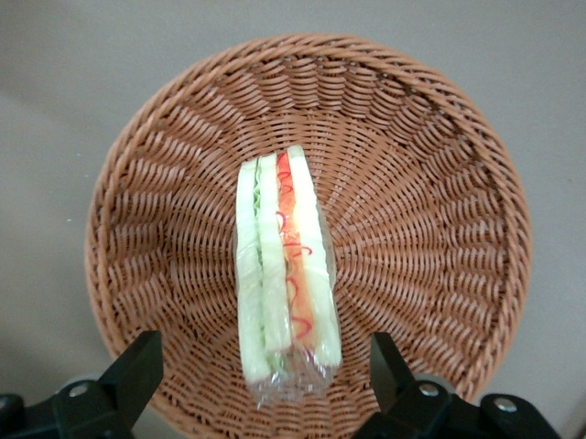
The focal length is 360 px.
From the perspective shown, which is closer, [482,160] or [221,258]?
[482,160]

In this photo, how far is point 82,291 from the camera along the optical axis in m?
0.29

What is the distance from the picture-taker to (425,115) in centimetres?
23.5

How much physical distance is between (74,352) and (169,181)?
0.563 ft

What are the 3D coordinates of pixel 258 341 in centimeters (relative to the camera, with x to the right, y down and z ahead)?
(-1.7, 5.5, 16.6)

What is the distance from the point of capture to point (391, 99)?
0.24 meters

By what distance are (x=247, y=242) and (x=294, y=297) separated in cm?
4.0

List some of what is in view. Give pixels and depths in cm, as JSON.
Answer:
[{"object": "sandwich", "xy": [283, 275], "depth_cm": 17.7}, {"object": "basket", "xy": [421, 182], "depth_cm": 26.8}]

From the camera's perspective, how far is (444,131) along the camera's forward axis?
0.23 metres

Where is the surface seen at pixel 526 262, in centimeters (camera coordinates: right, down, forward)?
(15.0, 2.5, 22.9)

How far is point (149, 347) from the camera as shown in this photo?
13.6 cm

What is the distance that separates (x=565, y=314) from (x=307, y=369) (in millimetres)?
258

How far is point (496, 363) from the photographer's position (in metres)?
0.24

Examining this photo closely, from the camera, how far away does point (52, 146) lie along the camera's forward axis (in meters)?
0.28

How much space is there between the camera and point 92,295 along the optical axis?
0.24 metres

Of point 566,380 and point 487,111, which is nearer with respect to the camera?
point 487,111

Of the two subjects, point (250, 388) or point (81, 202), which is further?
point (81, 202)

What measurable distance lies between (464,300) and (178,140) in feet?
0.77
